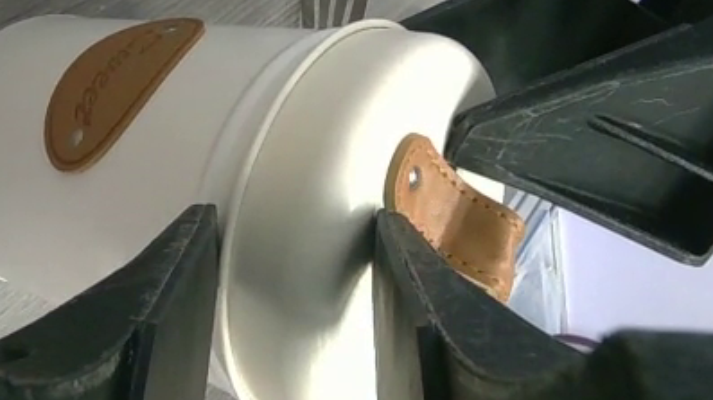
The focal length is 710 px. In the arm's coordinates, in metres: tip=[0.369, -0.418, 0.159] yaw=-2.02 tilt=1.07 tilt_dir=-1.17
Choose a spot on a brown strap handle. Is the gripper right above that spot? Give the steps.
Brown strap handle: pixel (476, 232)
Where the gripper would land: (284, 221)
Gap right in the picture: about 0.045 m
Gap up in the picture: about -0.007 m
Picture right, in the arm's axes = (cos(yaw), sin(yaw)) = (cos(-2.02), sin(-2.02)) = (-0.434, -0.901)
Picture up, in the arm's axes = (-sin(yaw), cos(yaw)) = (0.901, -0.434)
Move = gap right * picture right + gap up * picture up = 0.045 * (-0.434, -0.901) + (-0.007) * (0.901, -0.434) = (-0.026, -0.038) m
Goal = tip + move = (0.369, -0.418) + (-0.026, -0.038) = (0.343, -0.456) m
Distance to move = sqrt((-0.026)^2 + (-0.038)^2) = 0.046 m
Lined up (within 0.02 m)? 0.046 >= 0.02, so no
